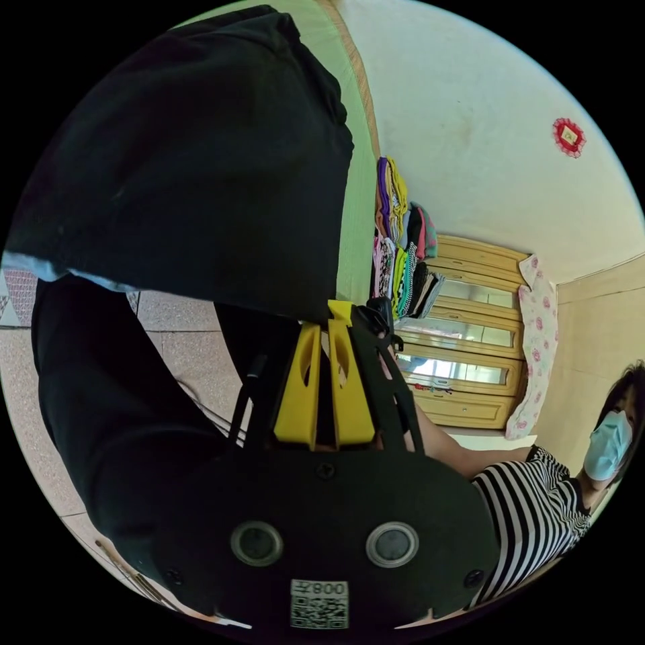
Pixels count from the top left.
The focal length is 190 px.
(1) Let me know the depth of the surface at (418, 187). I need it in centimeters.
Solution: approx. 123.6 centimeters
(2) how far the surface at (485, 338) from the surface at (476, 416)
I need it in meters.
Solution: approx. 0.921 meters
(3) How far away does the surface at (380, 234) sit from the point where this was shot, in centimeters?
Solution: approx. 108.8 centimeters
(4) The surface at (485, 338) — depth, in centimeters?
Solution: approx. 165.3 centimeters
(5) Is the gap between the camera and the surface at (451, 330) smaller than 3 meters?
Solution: yes
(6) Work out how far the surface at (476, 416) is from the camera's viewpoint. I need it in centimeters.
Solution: approx. 164.8 centimeters
